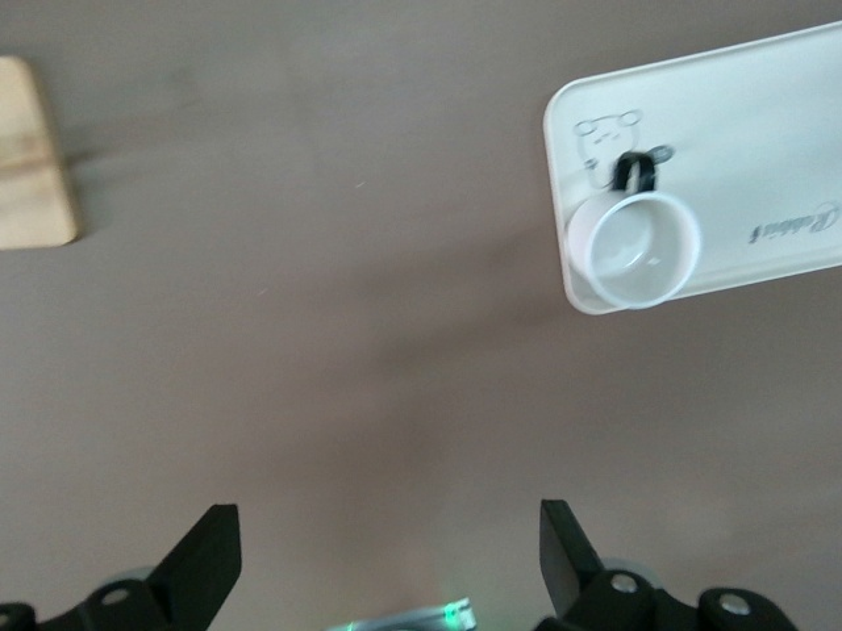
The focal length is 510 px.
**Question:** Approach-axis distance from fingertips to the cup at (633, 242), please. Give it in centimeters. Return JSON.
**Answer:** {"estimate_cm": 34.6}

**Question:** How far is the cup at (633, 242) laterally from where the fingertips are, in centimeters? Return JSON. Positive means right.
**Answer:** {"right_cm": 21.4}

